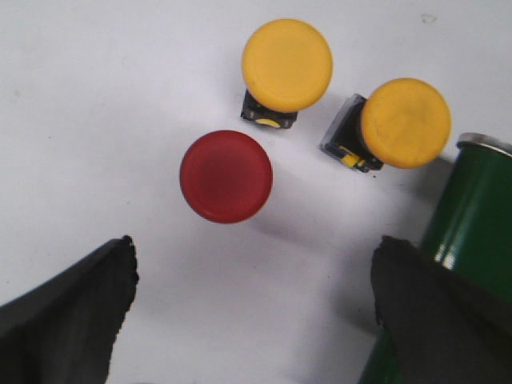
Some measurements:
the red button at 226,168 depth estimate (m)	0.161
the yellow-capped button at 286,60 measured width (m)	0.037
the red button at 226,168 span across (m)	0.038
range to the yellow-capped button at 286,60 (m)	0.163
